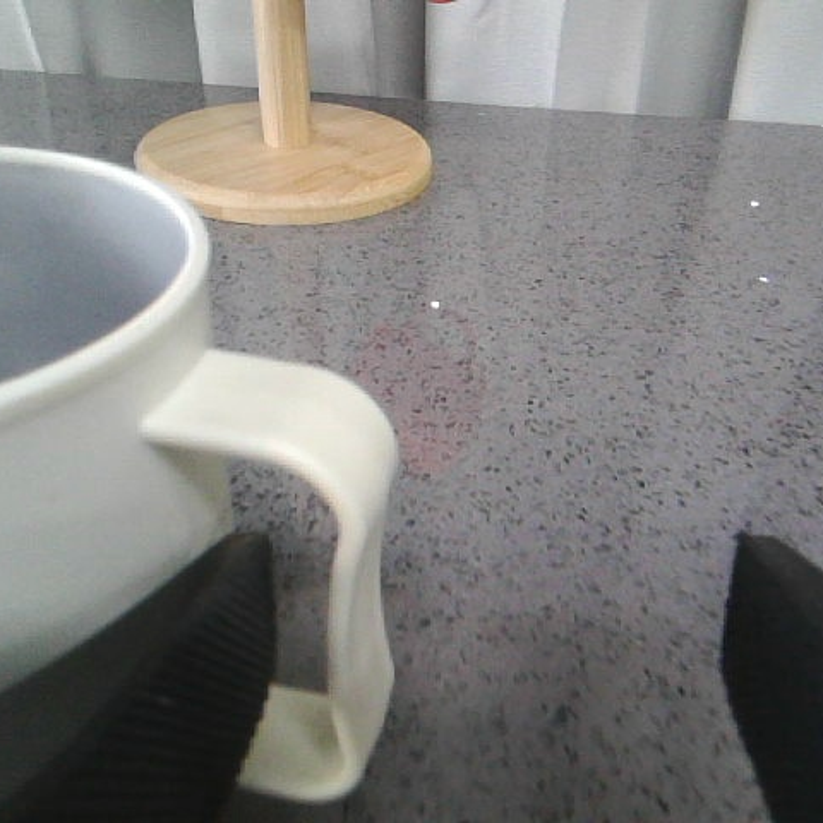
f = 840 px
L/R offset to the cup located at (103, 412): 5 centimetres left
